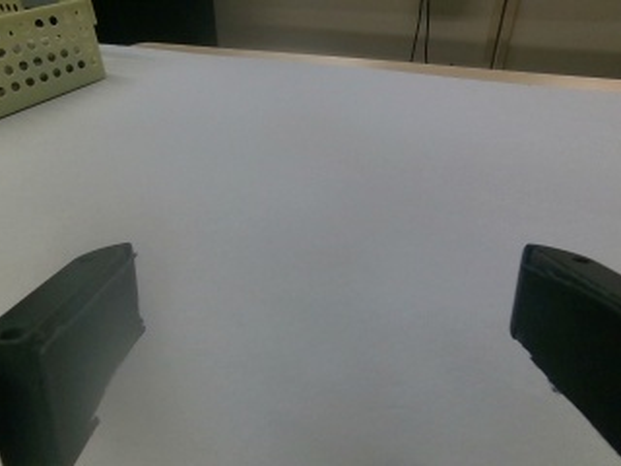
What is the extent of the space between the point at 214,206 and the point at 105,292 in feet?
0.579

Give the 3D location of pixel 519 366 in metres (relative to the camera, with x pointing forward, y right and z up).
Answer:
(0.156, 0.075, -0.048)

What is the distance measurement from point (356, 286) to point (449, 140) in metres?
0.158

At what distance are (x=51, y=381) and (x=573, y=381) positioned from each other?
0.298 ft

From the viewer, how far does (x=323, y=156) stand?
0.289 meters

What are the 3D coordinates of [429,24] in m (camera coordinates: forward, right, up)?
(1.353, 0.376, 0.661)

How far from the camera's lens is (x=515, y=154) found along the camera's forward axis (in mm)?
279

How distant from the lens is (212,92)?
15.91 inches

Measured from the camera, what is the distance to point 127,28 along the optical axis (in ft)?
3.758

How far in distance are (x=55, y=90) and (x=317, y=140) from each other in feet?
0.985

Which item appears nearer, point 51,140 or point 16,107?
point 51,140

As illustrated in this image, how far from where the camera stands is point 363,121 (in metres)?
0.331

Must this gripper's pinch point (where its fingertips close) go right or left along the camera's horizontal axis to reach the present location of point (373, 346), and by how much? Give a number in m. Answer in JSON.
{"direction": "right", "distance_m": 0.022}

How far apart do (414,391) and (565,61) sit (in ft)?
4.872

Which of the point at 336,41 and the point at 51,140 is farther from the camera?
the point at 336,41

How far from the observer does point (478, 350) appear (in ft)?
0.531

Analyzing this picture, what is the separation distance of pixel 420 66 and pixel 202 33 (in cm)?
105.8

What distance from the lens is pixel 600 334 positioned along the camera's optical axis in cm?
7.6

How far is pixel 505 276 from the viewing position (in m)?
0.191

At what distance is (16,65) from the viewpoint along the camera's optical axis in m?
0.378

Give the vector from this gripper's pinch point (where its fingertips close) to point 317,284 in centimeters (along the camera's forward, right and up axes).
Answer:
(8.0, 0.0, -1.7)

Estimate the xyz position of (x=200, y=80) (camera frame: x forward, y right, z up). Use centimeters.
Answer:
(43.5, -11.5, 16.0)

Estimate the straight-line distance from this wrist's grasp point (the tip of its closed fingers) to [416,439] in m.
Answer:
0.071

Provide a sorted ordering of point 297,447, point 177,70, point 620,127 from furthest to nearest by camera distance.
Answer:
1. point 177,70
2. point 620,127
3. point 297,447

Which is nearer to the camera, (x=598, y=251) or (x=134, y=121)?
(x=598, y=251)

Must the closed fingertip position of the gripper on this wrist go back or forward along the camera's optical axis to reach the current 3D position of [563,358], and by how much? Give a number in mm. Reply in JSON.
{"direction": "back", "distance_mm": 28}

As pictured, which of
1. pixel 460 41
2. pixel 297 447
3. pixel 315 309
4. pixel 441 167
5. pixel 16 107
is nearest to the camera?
pixel 297 447
